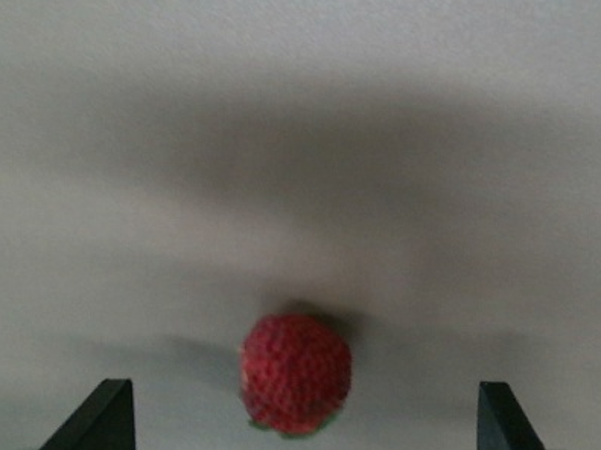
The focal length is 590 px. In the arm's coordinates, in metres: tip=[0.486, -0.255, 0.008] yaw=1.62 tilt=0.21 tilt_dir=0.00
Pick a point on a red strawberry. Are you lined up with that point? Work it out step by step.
Red strawberry: at (297, 362)
Spot straight below the gripper: (307, 395)
Error right in the image ≈ -0.002 m
Error up in the image ≈ 0.014 m
Image right, in the arm's axes = (cos(yaw), sin(yaw)) = (cos(1.62), sin(1.62)) = (-0.049, 0.999)
Image up, in the arm's axes = (-sin(yaw), cos(yaw)) = (-0.999, -0.049)
Move = error right × image right + error up × image up = -0.002 × (-0.049, 0.999) + 0.014 × (-0.999, -0.049) = (-0.014, -0.003) m
Target = tip + move = (0.486, -0.255) + (-0.014, -0.003) = (0.472, -0.258) m
Length of the move = √((-0.014)² + (-0.003)²) = 0.014 m
Lined up (within 0.02 m)? 0.014 < 0.02, so yes
